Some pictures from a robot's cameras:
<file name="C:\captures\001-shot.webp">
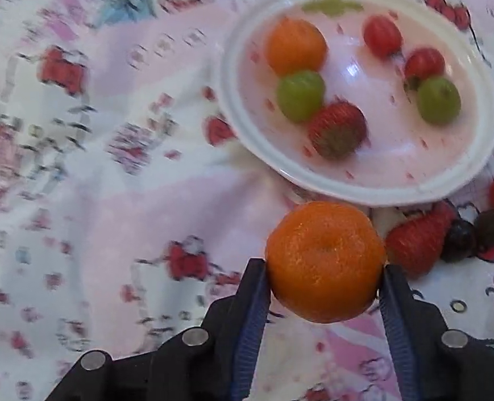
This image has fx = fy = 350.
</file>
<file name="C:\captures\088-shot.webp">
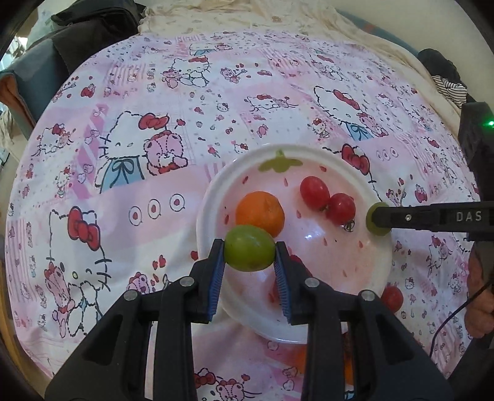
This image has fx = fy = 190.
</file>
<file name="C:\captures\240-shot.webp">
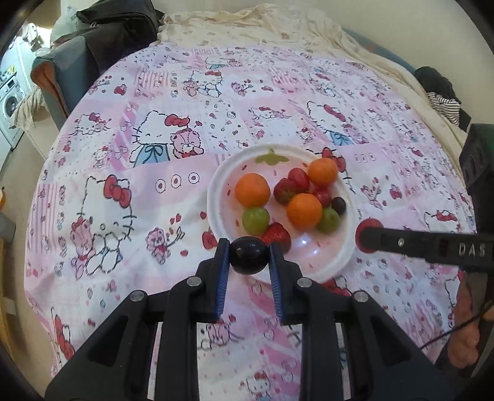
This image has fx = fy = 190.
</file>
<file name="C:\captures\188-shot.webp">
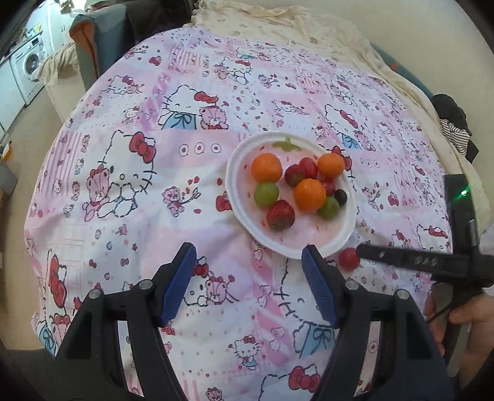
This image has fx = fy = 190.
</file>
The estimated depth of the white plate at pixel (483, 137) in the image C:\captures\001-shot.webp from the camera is 18.7 cm.
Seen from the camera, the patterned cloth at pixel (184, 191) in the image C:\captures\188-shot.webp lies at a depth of 22.6 cm.
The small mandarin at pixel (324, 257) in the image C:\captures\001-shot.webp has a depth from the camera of 10.7 cm.
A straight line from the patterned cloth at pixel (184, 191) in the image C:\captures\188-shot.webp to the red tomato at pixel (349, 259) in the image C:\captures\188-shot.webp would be 22.9 cm long.
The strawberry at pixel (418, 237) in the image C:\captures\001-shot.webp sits 16.4 cm from the camera.
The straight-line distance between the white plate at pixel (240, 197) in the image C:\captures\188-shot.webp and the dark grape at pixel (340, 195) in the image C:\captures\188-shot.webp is 14.7 cm.
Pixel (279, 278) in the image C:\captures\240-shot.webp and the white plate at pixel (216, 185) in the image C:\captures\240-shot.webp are 15.8 cm apart.
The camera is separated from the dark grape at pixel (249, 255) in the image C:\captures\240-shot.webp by 10.8 cm.
